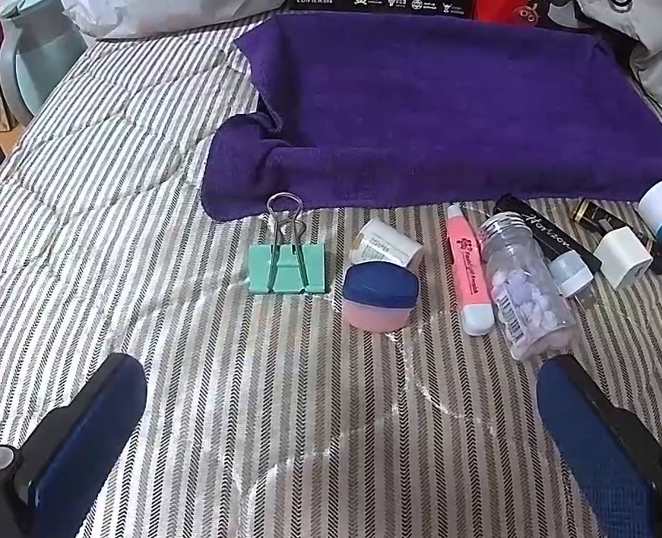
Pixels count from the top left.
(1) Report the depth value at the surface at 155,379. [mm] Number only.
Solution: 223
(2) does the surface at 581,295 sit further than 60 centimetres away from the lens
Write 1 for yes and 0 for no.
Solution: 0
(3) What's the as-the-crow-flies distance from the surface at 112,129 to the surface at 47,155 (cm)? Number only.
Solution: 6.0
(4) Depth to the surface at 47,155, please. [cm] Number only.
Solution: 32.5
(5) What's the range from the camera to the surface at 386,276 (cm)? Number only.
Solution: 22.4
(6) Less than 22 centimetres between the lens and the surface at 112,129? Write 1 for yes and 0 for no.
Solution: 0
